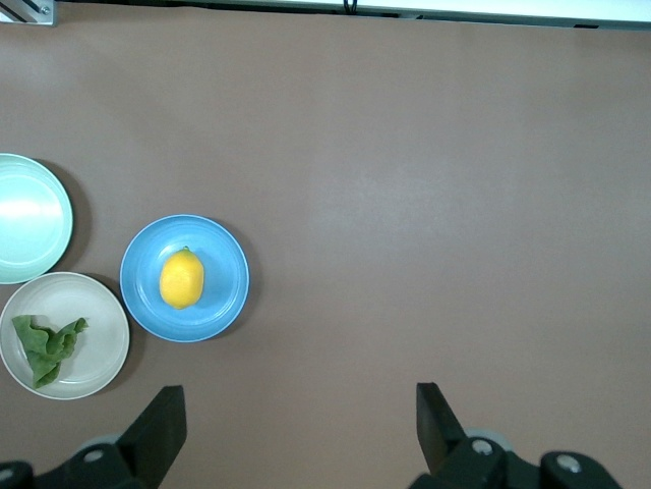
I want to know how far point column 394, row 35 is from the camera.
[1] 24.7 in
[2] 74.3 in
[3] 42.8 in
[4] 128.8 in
[1]
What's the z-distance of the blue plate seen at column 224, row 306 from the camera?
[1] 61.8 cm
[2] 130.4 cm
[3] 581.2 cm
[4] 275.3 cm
[1]
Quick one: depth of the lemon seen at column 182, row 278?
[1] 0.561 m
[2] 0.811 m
[1]
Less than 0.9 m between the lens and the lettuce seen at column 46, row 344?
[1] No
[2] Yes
[2]
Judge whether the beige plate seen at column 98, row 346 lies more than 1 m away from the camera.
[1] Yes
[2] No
[2]
